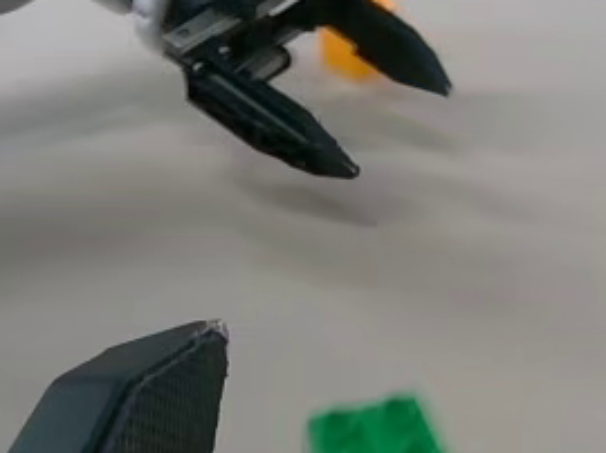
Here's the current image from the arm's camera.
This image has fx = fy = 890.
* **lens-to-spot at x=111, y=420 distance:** 3 inches
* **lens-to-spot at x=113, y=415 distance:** 3 inches
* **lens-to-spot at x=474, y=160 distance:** 16 inches
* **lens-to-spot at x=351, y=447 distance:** 8 inches
